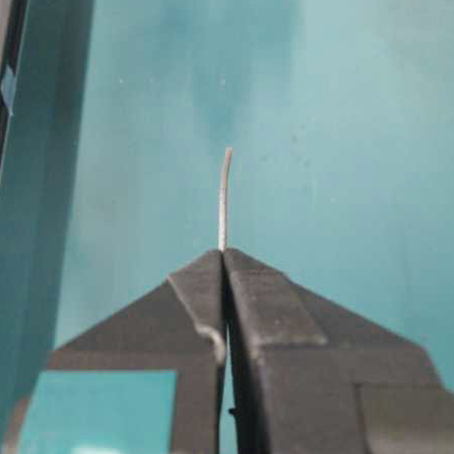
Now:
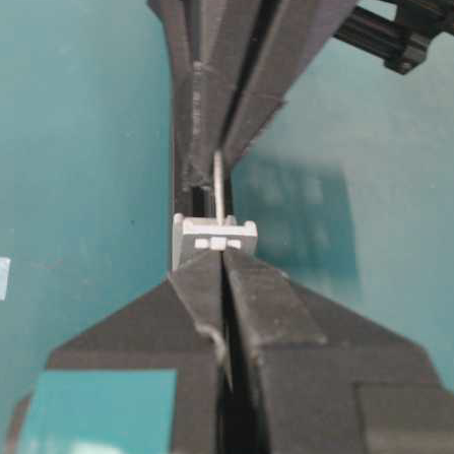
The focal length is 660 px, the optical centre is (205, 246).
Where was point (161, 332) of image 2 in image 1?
on the gripper
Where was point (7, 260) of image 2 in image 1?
out of view
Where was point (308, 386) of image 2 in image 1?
on the gripper
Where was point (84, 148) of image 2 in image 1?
out of view
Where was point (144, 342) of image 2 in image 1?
on the gripper
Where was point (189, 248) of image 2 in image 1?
out of view
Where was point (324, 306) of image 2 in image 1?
on the gripper
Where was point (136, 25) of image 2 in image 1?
out of view
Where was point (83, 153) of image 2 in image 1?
out of view
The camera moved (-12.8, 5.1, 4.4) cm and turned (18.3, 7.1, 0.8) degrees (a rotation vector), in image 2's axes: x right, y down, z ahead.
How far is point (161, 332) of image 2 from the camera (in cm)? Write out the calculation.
In image 1: it moves with the camera, so can't triangulate
Estimated depth ≈ 8.9 cm
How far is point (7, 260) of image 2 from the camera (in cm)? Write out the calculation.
In image 1: out of view, so can't triangulate
Estimated depth ≈ 23.1 cm
